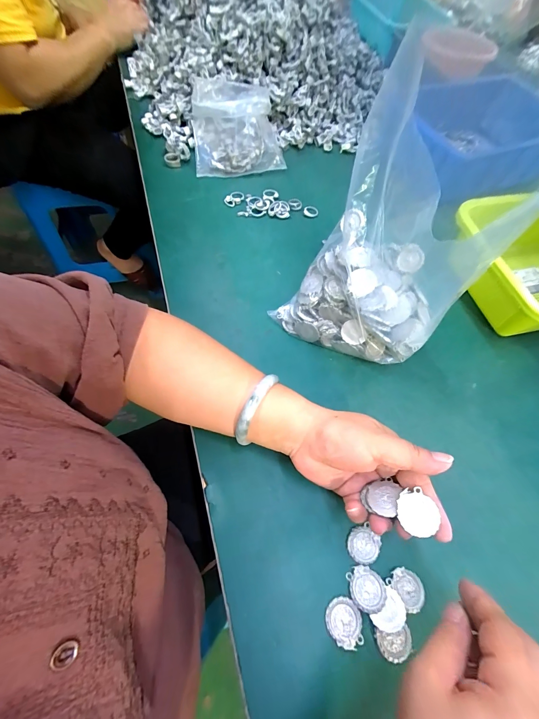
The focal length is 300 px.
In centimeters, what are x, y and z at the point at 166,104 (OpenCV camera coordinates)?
(-17.7, -43.8, 50.8)

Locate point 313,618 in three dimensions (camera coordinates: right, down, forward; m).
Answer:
(0.035, 0.204, 0.232)

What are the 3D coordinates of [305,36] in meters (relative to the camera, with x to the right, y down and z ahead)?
(0.064, -0.568, 0.520)

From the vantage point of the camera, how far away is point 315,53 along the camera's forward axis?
537 mm

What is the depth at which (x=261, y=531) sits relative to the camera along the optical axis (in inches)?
10.19

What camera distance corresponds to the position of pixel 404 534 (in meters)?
0.22

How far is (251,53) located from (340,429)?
67.0cm

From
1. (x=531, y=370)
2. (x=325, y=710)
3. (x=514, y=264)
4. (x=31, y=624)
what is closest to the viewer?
(x=31, y=624)

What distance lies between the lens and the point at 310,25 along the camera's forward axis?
1.702 ft

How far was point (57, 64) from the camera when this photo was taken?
20.89 inches

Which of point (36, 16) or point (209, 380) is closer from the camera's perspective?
point (209, 380)

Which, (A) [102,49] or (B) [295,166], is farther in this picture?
(A) [102,49]

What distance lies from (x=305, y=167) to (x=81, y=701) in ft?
2.10

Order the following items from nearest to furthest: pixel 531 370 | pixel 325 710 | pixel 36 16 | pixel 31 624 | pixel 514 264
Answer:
pixel 31 624, pixel 325 710, pixel 531 370, pixel 514 264, pixel 36 16

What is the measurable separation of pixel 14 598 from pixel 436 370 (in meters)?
0.40

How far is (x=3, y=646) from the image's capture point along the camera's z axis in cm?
13.8

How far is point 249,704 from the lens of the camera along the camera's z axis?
206 mm

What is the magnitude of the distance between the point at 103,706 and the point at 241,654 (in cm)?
9.7

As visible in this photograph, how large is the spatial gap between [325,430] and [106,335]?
0.608ft

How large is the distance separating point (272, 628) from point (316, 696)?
5.0 cm

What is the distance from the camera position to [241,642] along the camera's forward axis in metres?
0.22

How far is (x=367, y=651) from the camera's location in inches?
8.86

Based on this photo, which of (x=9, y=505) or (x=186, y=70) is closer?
(x=9, y=505)
